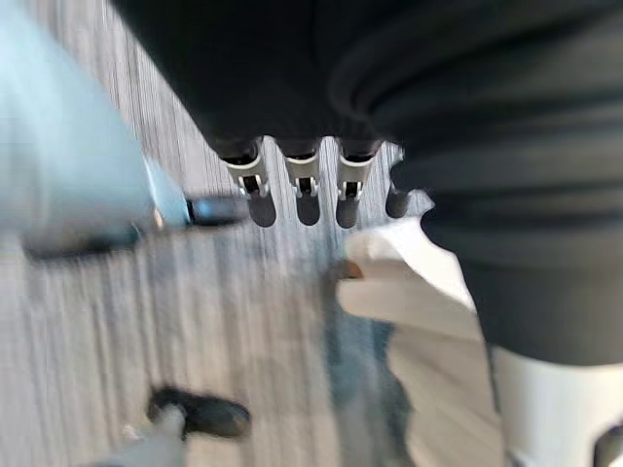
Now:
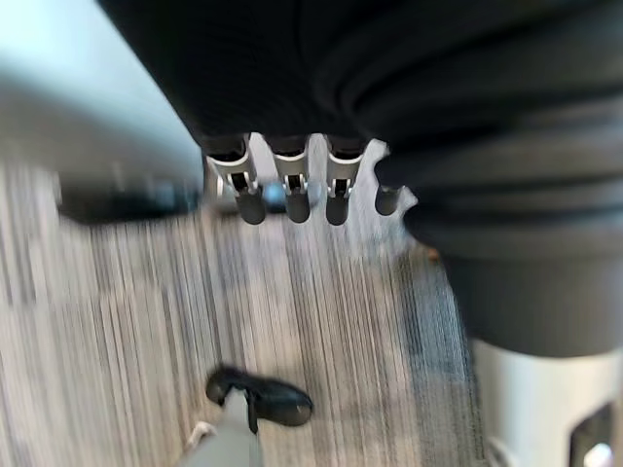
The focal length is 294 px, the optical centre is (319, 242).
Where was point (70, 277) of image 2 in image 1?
out of view
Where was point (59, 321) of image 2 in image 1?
out of view
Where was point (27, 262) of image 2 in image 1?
out of view
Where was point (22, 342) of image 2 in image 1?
out of view
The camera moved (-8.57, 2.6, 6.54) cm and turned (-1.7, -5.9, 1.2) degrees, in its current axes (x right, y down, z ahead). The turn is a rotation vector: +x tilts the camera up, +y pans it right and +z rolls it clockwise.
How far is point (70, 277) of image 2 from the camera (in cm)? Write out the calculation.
Same point in image 1: out of view, so can't triangulate
Estimated depth ≈ 61.4 cm
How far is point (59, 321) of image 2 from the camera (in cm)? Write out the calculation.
Same point in image 1: out of view, so can't triangulate
Estimated depth ≈ 61.9 cm
